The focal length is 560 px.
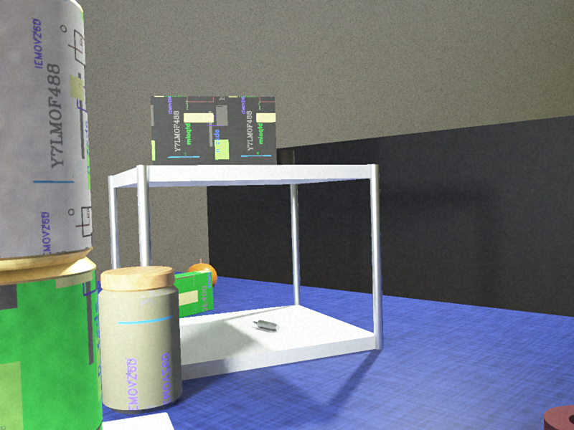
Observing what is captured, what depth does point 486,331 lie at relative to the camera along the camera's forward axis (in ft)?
2.482

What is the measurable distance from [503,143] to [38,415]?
970 mm

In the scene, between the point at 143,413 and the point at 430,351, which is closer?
the point at 143,413

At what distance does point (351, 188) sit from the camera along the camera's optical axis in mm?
1261

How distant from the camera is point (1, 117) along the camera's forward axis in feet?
0.660

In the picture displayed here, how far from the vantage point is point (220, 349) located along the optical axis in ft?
2.121

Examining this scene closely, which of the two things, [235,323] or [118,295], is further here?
[235,323]

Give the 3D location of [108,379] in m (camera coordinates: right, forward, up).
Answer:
(-0.158, 0.500, -0.146)

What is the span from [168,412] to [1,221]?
347 millimetres

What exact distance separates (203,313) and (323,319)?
0.791 feet

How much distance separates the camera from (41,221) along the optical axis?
21.1cm

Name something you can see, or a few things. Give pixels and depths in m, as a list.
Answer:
- plug [267,325]: 0.730 m
- box [194,292]: 0.926 m
- jar [140,339]: 0.493 m

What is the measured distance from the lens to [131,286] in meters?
0.493

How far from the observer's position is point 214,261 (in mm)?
1602

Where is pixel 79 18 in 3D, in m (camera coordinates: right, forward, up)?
(-0.086, 0.233, 0.081)

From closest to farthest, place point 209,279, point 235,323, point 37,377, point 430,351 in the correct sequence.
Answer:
point 37,377 < point 430,351 < point 235,323 < point 209,279

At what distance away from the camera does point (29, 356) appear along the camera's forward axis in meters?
0.209

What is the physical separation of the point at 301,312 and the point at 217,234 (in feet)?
2.570
